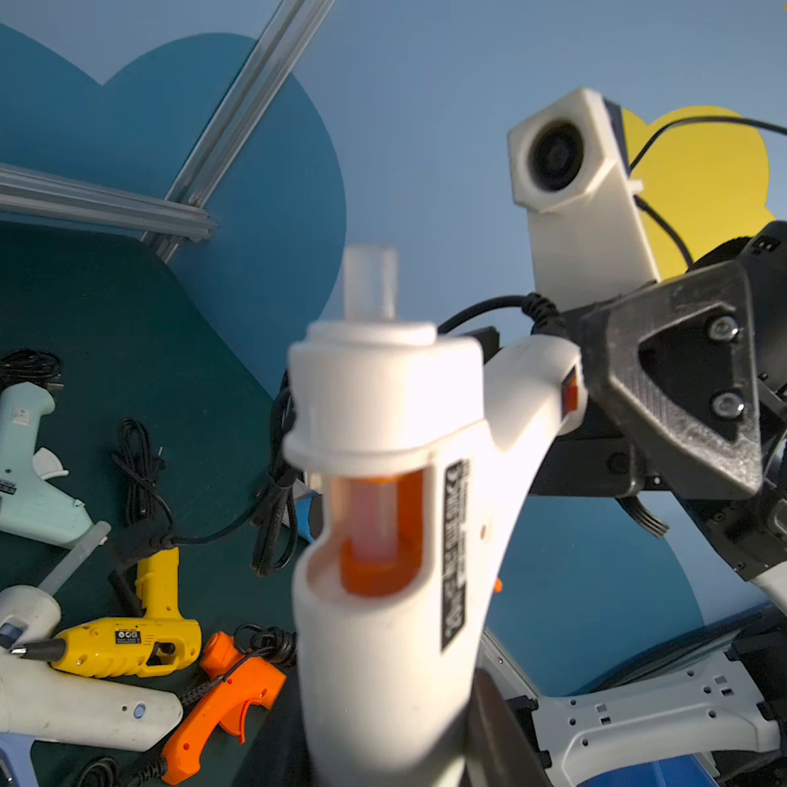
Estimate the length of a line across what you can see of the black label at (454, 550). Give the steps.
Real span: about 2.7 cm
Edges: (453, 639), (456, 462)
Apparent span = sqrt((456 - 453)^2 + (639 - 462)^2) = 177 px
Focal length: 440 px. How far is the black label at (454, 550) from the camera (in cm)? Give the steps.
Depth = focal length * real span / apparent span = 440 * 2.7 / 177 = 6.7 cm
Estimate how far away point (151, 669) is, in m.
0.327
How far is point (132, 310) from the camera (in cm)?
54.9
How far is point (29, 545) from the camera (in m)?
0.332
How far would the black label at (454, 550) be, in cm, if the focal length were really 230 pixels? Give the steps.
Depth = focal length * real span / apparent span = 230 * 2.7 / 177 = 3.5 cm
